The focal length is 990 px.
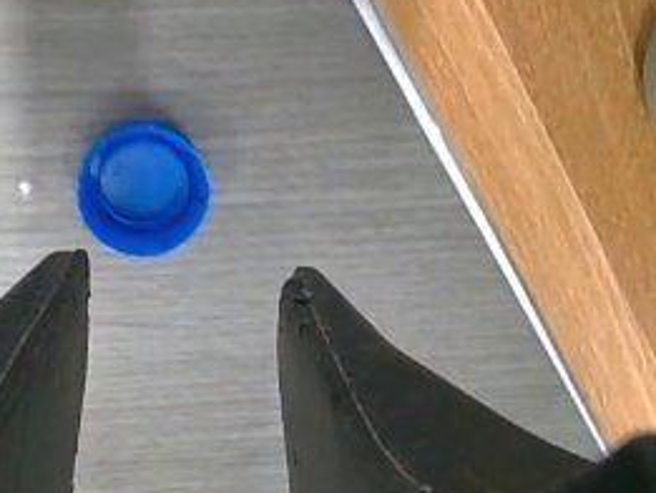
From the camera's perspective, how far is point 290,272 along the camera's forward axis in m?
0.246

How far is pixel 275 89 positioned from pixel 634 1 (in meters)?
0.082

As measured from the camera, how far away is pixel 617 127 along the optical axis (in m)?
0.234

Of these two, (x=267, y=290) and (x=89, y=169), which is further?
(x=267, y=290)

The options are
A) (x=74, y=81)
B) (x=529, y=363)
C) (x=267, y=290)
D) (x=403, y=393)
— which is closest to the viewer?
(x=403, y=393)

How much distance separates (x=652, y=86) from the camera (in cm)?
22.3

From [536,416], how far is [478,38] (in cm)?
10.7

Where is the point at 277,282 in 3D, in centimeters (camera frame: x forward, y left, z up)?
(24.6, 1.3, -0.9)

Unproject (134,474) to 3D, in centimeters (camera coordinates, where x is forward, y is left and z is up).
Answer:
(25.7, 5.1, -5.9)

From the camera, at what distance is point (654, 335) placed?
0.256 m

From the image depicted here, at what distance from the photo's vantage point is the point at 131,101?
223 millimetres

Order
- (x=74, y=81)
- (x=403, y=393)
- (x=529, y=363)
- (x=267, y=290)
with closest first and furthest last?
(x=403, y=393) → (x=74, y=81) → (x=267, y=290) → (x=529, y=363)

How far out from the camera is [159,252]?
22.4 centimetres

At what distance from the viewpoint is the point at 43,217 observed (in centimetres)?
22.9

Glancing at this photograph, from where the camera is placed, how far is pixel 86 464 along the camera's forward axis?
0.832 ft

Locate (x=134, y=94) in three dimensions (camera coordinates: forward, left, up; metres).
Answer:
(0.223, 0.045, 0.035)

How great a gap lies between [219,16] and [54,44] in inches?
1.51

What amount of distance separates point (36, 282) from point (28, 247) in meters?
0.108

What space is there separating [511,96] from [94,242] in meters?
0.103

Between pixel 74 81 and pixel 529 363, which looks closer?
pixel 74 81

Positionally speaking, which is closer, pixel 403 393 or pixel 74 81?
pixel 403 393

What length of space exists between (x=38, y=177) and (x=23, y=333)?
4.95 inches

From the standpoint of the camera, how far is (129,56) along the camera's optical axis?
0.721ft
